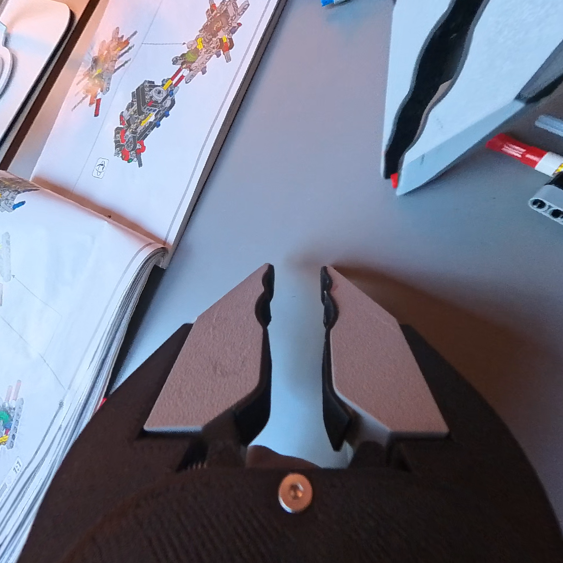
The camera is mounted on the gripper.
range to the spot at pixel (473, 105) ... 93 mm
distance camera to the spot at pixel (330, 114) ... 175 mm
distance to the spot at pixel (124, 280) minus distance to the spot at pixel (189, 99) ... -33 mm
